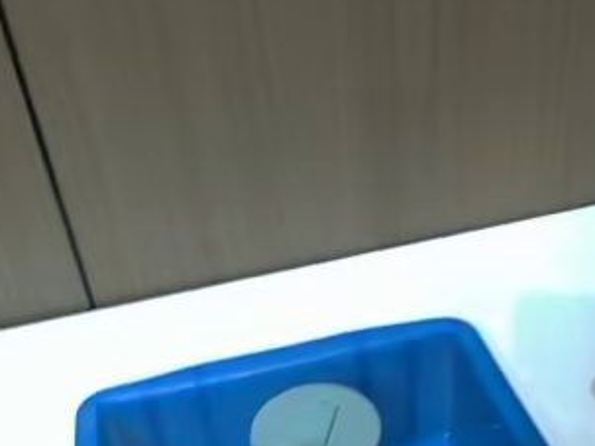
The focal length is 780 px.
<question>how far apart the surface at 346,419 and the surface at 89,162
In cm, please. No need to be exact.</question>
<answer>25 centimetres</answer>
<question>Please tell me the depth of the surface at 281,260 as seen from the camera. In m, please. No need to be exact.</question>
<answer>0.52 metres</answer>
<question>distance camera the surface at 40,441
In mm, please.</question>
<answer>408 millimetres</answer>
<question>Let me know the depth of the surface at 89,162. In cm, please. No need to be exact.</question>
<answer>46 centimetres</answer>
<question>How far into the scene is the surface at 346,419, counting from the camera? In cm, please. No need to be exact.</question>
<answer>28 centimetres</answer>
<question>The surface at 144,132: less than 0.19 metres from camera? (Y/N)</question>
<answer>N</answer>
